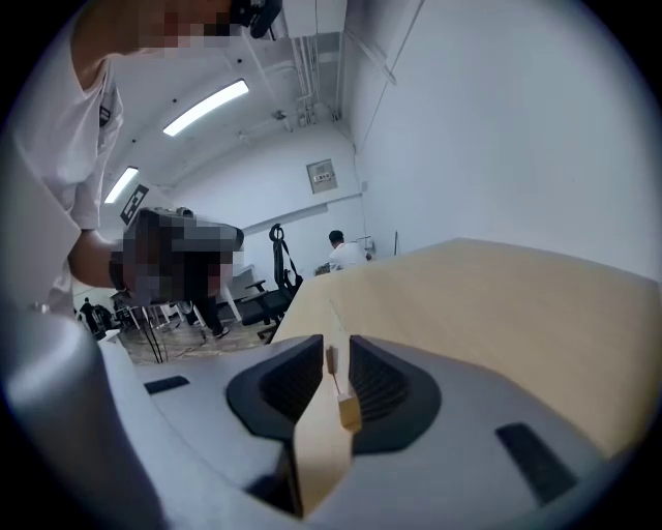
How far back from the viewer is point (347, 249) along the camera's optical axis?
1821mm

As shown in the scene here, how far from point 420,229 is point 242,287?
3.188 meters

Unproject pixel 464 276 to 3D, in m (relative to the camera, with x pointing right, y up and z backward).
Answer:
(0.405, -0.046, -0.398)

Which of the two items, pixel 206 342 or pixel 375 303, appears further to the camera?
pixel 206 342

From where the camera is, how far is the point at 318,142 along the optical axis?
236.7 centimetres

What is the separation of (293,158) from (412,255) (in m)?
2.699

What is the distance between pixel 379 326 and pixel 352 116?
280.7cm

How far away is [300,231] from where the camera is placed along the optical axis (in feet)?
9.221

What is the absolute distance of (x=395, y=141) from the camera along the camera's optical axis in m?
1.154

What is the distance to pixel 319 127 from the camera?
229.8cm

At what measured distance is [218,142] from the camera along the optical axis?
1.951m

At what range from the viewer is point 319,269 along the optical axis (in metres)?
2.821

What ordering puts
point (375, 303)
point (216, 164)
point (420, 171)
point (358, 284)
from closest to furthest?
point (375, 303), point (358, 284), point (420, 171), point (216, 164)

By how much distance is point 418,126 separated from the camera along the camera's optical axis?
31.61 inches

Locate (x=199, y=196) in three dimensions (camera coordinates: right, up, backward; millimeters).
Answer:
(-2811, 1374, -2519)

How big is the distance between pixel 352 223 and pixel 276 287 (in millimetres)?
1962

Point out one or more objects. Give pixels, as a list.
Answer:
- holder [345,409]
